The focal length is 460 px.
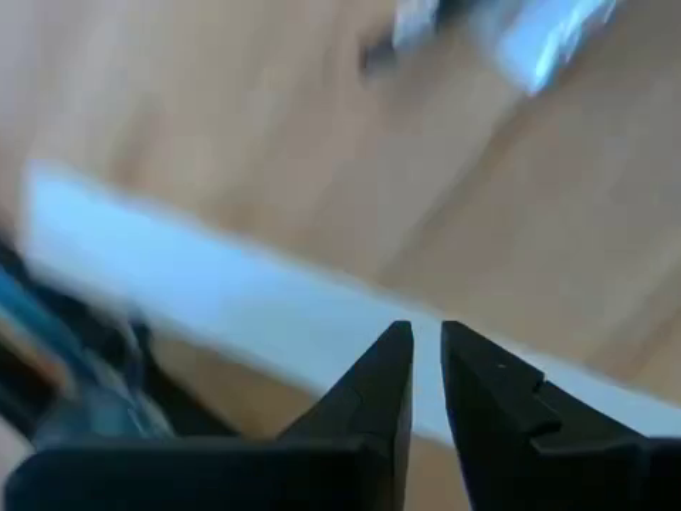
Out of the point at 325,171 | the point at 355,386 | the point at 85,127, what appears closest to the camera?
the point at 355,386

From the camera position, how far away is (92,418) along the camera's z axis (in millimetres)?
249

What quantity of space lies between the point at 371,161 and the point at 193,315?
4.70 inches

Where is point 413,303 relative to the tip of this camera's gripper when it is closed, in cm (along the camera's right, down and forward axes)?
(1.3, 0.1, 9.3)

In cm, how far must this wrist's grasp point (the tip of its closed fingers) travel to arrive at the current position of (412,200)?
9.6

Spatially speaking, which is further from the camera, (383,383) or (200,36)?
(200,36)

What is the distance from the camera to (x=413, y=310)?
202mm

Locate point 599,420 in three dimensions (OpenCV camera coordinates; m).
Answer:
(0.034, 0.022, 0.057)

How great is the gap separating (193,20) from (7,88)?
4.35 inches

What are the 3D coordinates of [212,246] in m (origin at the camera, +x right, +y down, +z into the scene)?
(-0.060, -0.004, 0.225)

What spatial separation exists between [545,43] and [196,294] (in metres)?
0.19

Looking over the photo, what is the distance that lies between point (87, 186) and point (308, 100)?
0.12 meters

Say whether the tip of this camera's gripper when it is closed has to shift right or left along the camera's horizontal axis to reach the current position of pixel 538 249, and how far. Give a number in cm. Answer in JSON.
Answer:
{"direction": "right", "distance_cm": 6.1}

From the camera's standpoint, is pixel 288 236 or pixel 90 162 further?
pixel 90 162

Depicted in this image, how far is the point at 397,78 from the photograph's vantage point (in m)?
0.18

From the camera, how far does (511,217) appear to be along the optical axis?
0.18 metres

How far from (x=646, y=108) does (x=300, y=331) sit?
0.17 m

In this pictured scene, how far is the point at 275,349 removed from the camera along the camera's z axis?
0.744ft

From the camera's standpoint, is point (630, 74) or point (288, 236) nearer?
point (630, 74)

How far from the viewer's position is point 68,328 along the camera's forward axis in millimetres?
250

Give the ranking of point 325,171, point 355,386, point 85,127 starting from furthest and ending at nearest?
point 85,127 > point 325,171 > point 355,386

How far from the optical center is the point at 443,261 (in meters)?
0.19

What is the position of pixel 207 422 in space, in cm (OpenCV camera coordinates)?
(-6.9, 8.7, 24.5)

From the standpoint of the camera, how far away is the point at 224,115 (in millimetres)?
212

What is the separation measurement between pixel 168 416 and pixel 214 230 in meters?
0.10

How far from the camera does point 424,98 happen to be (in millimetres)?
183

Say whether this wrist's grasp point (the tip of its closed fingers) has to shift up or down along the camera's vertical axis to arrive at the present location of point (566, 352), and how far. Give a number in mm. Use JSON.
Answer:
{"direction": "down", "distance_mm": 21}
